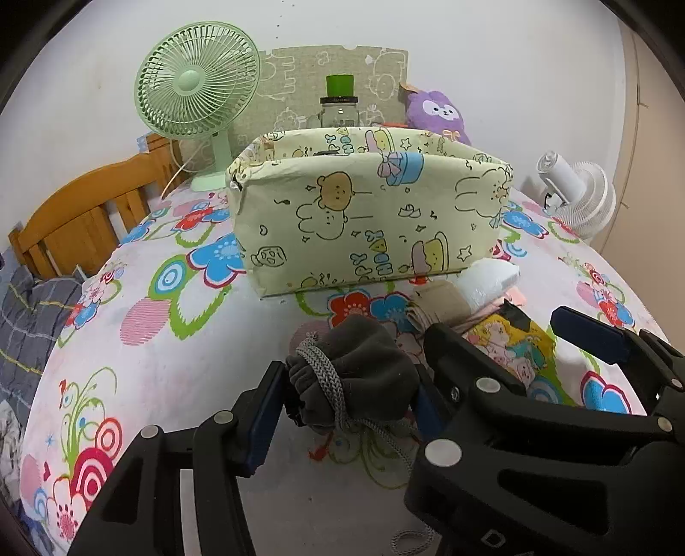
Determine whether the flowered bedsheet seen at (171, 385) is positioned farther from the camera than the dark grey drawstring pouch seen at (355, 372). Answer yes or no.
Yes.
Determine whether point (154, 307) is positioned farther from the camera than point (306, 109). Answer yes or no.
No.
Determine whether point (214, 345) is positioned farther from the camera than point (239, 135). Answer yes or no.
No.
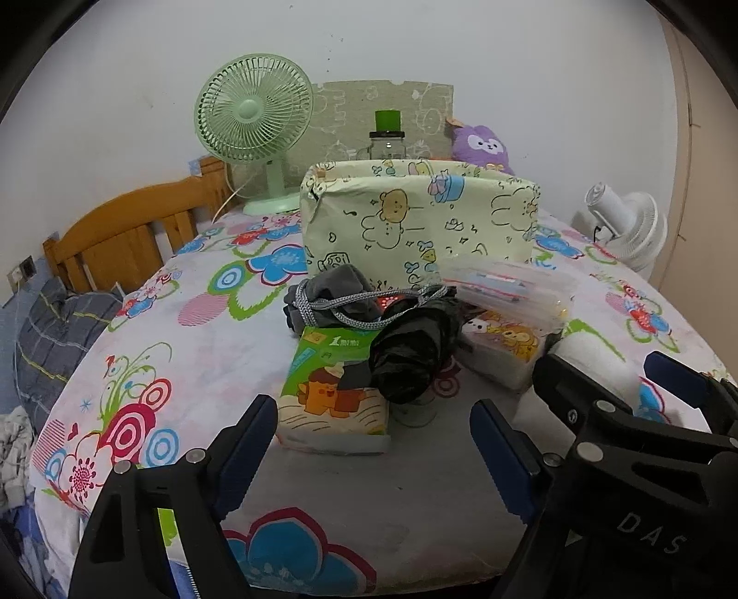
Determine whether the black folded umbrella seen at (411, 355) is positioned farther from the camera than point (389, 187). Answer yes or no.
No.
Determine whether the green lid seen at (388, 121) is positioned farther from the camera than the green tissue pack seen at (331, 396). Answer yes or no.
Yes.
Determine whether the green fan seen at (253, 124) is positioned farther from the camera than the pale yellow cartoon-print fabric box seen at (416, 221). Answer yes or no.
Yes.
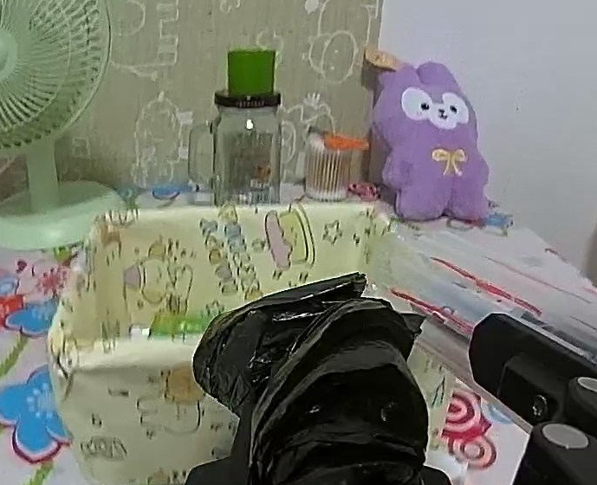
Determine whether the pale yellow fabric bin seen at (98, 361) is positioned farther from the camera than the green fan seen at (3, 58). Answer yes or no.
No.
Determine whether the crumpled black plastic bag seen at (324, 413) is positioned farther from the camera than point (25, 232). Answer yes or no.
No.
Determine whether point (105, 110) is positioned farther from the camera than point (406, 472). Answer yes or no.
Yes.
